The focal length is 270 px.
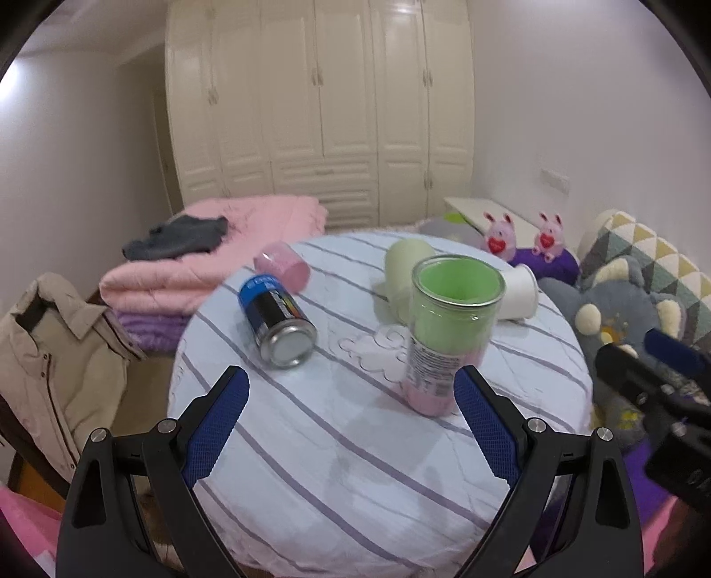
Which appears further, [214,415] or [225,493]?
[225,493]

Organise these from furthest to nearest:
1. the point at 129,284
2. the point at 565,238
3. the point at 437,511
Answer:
the point at 565,238
the point at 129,284
the point at 437,511

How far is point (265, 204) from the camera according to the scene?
1.368 metres

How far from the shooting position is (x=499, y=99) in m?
1.271

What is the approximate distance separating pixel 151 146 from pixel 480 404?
390.5 centimetres

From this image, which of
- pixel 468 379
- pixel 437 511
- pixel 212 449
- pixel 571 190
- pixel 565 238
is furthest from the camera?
pixel 565 238

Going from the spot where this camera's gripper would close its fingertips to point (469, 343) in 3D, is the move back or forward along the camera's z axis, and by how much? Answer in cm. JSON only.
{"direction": "forward", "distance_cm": 4.1}

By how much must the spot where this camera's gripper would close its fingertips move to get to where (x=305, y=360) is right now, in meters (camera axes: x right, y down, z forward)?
(-0.048, 0.039, 0.161)

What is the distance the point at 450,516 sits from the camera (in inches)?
5.57

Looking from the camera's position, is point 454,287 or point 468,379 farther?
point 454,287

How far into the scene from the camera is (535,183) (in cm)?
118.5

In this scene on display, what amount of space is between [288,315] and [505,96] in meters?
1.904

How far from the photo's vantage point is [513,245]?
0.691 meters

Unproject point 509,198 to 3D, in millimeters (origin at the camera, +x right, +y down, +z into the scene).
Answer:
(1036, -609, 1486)

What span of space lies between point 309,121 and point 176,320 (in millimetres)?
1564

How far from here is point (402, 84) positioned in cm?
152.2

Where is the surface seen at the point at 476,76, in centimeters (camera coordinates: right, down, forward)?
(96.3, -164.0, 142.5)

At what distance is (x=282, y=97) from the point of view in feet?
5.012

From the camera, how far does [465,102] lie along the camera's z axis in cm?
158.5

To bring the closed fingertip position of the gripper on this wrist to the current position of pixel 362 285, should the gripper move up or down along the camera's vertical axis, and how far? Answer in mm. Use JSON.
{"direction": "up", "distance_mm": 46}

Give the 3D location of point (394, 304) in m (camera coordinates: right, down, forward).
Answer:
(0.053, 0.013, 0.320)

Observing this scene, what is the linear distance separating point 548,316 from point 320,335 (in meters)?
0.322

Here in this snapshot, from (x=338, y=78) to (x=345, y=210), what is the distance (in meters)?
1.034

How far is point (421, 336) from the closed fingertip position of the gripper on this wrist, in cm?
7.5

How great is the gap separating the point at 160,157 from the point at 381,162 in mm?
2934

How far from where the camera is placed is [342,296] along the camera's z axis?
1.278 ft

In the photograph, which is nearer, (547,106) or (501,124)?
(547,106)
